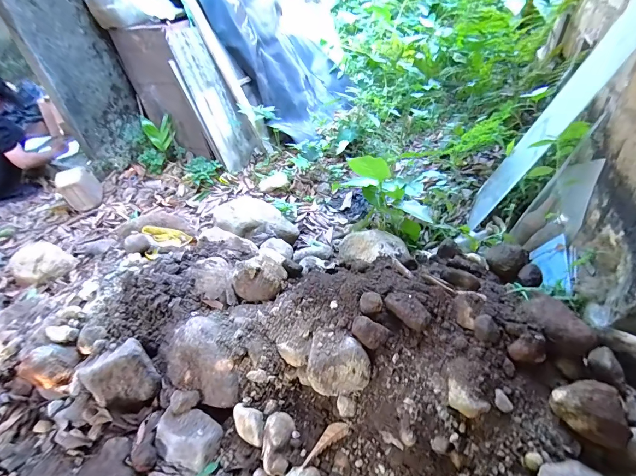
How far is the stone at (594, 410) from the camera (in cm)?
55.9
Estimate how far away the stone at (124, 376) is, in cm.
79.1
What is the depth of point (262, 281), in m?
0.837
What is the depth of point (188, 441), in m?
0.719
